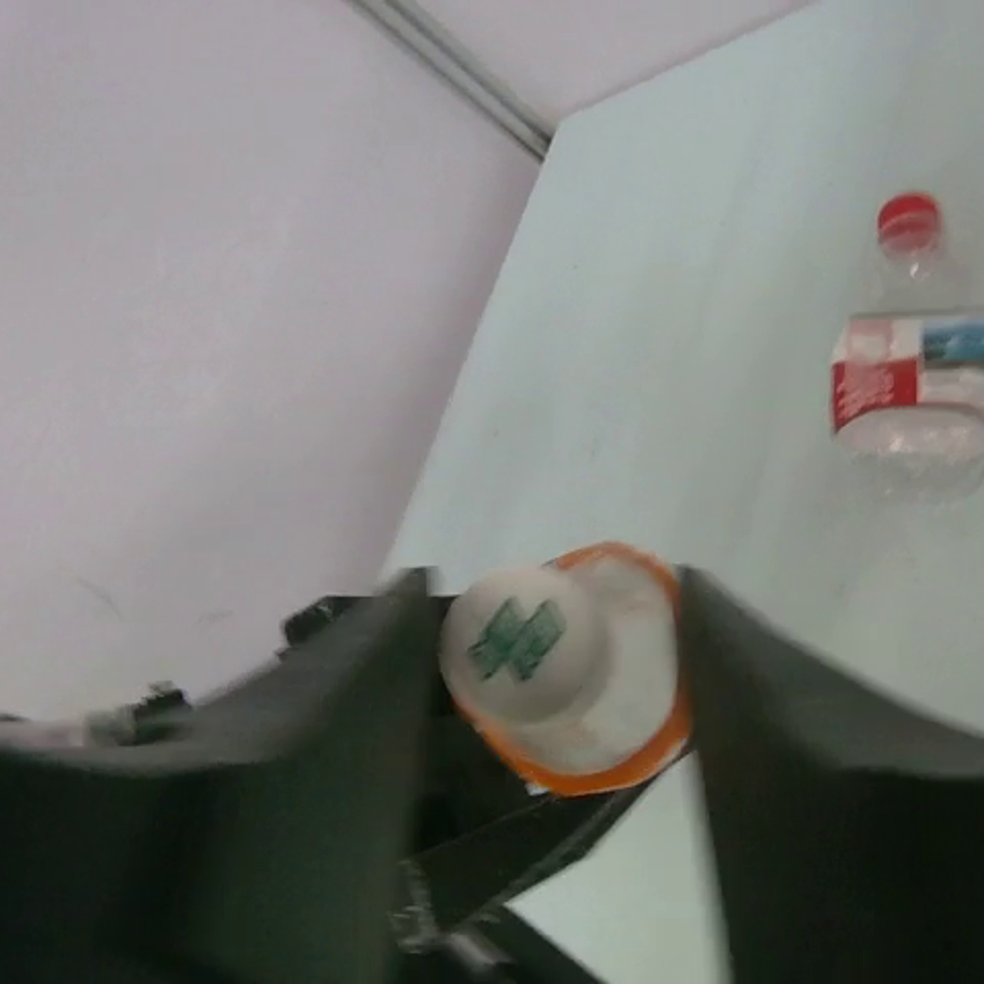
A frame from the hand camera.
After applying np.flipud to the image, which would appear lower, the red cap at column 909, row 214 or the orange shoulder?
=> the red cap
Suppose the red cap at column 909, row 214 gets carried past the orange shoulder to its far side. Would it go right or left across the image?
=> left
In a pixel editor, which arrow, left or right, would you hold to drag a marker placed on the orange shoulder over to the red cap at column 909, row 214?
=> right
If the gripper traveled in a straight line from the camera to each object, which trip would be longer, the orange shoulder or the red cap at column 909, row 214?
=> the red cap
